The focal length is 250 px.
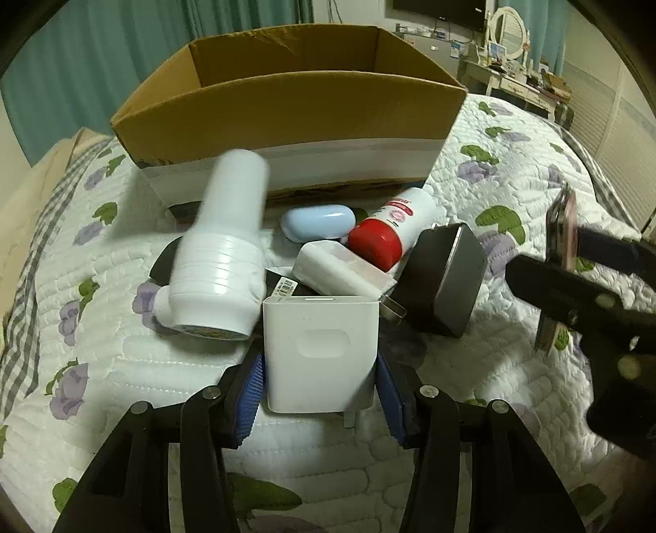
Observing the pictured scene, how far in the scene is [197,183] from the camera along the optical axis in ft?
0.439

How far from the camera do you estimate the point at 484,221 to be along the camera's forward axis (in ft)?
0.546

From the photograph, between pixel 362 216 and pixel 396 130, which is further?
pixel 362 216

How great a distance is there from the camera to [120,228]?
17.6 cm

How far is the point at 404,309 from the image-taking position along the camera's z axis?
13.9 centimetres

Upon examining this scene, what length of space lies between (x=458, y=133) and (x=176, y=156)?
0.967 ft

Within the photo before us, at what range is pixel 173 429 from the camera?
0.201ft

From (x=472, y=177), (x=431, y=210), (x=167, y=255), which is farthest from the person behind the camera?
(x=472, y=177)

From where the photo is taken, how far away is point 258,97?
0.292 ft

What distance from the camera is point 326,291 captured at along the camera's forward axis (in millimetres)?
137

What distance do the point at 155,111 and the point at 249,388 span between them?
0.410ft

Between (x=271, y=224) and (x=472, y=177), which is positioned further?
(x=472, y=177)

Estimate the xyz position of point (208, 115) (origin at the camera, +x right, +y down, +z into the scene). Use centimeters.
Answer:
(-5.1, -7.7, 9.2)

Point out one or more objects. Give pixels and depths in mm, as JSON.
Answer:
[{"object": "open cardboard box", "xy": [287, 115], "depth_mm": 104}, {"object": "white adapter", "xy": [336, 271], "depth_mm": 133}, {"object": "red-capped white bottle", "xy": [390, 230], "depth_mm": 148}, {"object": "white charger block", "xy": [320, 353], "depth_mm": 99}, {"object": "dark charger", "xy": [447, 279], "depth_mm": 126}, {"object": "pale blue case", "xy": [318, 222], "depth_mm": 158}]

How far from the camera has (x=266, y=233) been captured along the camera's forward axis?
0.576 feet

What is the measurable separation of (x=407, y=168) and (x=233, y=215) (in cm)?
11.9

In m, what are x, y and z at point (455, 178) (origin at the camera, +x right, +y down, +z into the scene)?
(0.135, -0.099, 0.207)
